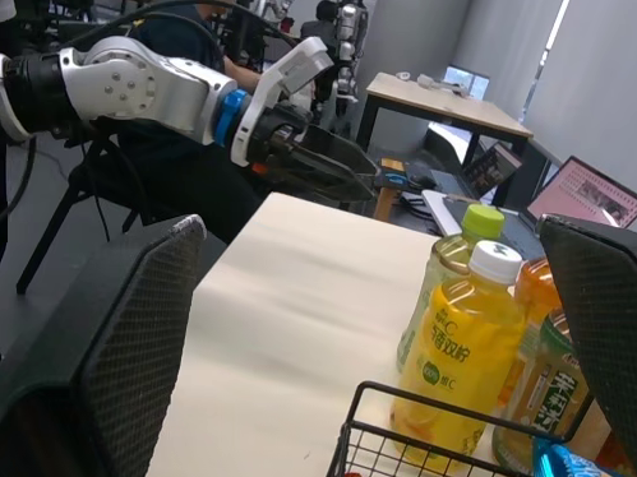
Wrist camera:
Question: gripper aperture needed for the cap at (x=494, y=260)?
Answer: 2.9 centimeters

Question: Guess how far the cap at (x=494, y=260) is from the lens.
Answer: 31.1 centimeters

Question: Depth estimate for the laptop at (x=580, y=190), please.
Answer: 123.8 centimeters

